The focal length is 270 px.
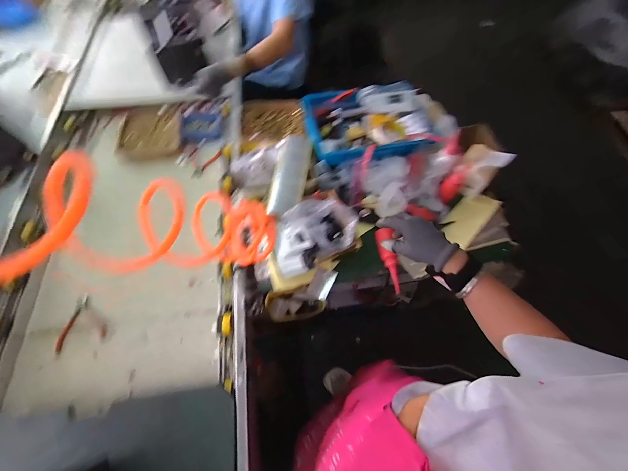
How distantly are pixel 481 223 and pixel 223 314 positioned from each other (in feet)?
2.367

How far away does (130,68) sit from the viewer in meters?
1.047

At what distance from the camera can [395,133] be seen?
0.803m

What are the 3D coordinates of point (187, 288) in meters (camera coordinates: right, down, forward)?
(-0.350, 0.148, 0.742)

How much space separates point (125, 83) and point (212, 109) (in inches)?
13.38

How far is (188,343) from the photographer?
0.693 metres

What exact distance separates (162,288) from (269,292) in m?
0.306

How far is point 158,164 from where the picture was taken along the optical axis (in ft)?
2.997

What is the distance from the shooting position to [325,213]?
0.642 m

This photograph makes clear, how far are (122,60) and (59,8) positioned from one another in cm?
54.7

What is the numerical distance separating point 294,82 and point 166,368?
1173 millimetres

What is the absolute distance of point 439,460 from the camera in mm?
249

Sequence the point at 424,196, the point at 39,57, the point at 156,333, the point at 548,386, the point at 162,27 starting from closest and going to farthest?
the point at 548,386
the point at 156,333
the point at 424,196
the point at 162,27
the point at 39,57

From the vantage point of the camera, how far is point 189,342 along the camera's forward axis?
0.695 metres

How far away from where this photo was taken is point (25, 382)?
24.13 inches

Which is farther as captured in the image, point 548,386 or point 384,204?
point 384,204

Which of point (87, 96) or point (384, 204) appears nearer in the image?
point (384, 204)

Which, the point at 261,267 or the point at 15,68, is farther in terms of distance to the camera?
the point at 15,68

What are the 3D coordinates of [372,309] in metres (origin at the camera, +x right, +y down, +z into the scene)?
(0.281, 0.356, 1.282)

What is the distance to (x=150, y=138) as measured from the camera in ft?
3.137

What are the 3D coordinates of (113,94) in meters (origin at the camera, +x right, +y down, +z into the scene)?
(-0.749, -0.527, 1.000)

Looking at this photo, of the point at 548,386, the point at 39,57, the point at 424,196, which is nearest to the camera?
the point at 548,386

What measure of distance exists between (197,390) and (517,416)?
1.848 feet
